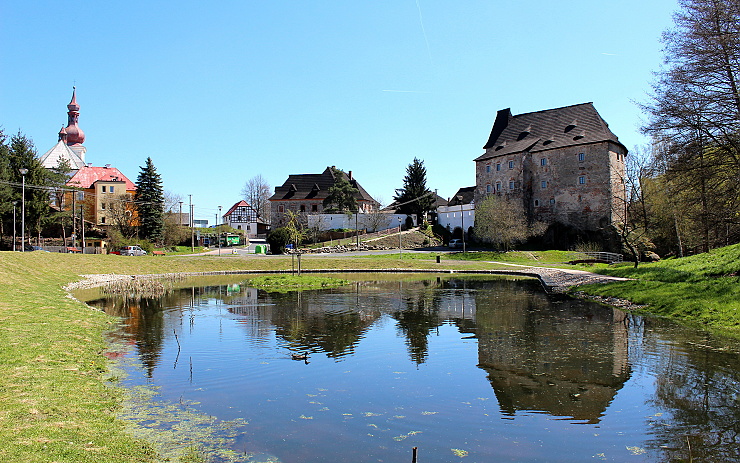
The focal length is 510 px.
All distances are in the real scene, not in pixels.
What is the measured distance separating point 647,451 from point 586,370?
444cm

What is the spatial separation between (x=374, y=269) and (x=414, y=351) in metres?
30.6

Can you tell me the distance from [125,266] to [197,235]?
39198 millimetres

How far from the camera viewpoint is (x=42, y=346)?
35.7 feet

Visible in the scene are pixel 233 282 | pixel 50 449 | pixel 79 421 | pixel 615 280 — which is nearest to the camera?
pixel 50 449

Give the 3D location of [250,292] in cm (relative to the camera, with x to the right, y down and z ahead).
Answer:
(-650, 332, 2791)

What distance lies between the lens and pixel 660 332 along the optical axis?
1541 centimetres

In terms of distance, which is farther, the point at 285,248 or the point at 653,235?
the point at 285,248

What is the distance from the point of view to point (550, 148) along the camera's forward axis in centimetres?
6325

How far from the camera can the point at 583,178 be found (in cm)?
6072

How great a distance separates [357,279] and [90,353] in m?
25.8

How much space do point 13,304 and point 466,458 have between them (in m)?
15.4

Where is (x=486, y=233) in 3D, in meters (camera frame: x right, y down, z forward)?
(13.61, 0.23, 59.91)

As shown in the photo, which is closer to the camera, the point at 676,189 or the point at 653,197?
the point at 676,189

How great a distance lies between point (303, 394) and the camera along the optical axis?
9.49 metres

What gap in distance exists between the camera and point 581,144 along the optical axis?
60.7 meters

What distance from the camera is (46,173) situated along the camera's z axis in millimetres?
58531

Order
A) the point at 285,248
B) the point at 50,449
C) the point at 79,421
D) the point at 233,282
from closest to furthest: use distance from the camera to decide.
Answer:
the point at 50,449 → the point at 79,421 → the point at 233,282 → the point at 285,248

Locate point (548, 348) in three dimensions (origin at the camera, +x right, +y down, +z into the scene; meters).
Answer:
(4.64, 3.04, 13.33)

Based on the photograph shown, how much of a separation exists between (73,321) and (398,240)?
179 feet

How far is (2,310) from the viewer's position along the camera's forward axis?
14.4 m

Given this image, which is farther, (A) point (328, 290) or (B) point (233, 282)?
(B) point (233, 282)

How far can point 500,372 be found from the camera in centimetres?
1107
